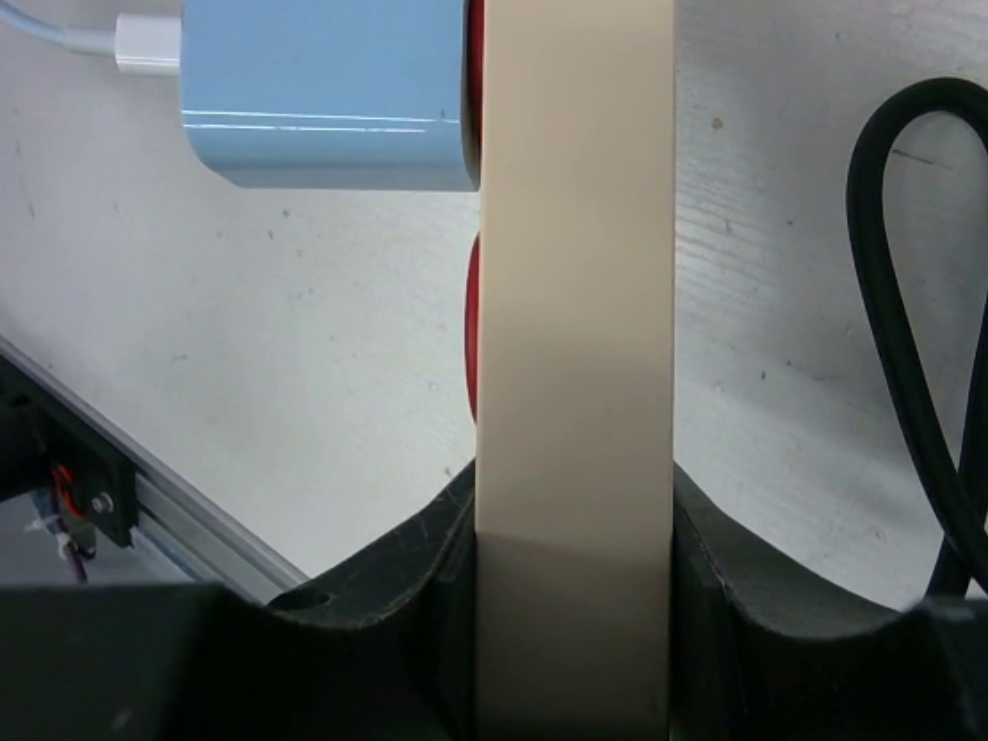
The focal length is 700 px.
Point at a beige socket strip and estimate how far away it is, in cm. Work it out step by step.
Pixel: (579, 95)
Endpoints: (479, 351), (671, 352)
Span in pixels = √((671 - 479)² + (352 - 351)²) = 192 px
Physical span ≈ 2.7 cm
Depth = focal length × physical span / span in pixels = 700 × 2.7 / 192 = 9.8 cm
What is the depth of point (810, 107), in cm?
16.6
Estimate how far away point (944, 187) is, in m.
0.157
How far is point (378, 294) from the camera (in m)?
0.266
